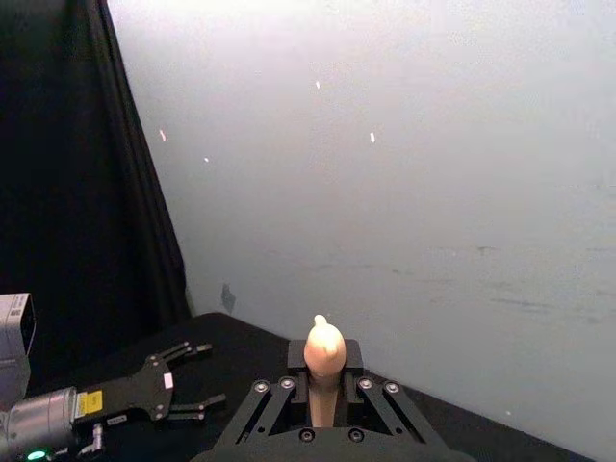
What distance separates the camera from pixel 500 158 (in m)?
0.380

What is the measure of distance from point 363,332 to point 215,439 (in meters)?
0.258

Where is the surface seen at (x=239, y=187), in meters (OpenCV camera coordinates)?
(-0.128, -0.085, 0.730)

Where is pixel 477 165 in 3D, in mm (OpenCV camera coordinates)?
(181, -70, 398)

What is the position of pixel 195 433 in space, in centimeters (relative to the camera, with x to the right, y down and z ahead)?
(-15.3, 28.1, 52.2)

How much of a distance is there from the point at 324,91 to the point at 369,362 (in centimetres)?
41.4

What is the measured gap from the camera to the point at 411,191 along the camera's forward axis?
0.463 m

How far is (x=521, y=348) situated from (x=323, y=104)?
38.9 cm

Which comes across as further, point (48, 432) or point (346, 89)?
point (346, 89)

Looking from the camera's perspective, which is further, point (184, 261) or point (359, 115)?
point (184, 261)

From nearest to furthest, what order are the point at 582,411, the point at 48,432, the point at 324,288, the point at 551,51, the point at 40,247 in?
1. the point at 551,51
2. the point at 48,432
3. the point at 582,411
4. the point at 324,288
5. the point at 40,247

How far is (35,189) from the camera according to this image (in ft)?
2.845

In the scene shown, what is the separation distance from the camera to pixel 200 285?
3.232 feet

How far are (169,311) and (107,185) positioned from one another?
0.370 m

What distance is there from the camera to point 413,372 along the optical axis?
0.538 metres

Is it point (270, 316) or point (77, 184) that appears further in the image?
point (77, 184)

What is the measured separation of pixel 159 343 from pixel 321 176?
21.60 inches

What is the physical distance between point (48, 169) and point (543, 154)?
985 mm

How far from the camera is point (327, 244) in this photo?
0.596 metres

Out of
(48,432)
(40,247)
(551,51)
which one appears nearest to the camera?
(551,51)

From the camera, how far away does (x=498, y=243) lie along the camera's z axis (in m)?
0.404

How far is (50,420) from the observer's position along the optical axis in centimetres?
36.6

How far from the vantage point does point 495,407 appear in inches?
18.03
